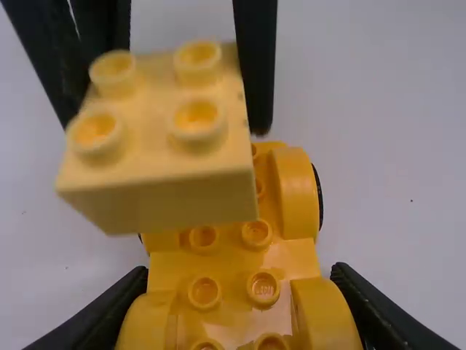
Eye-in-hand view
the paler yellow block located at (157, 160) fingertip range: 6 cm
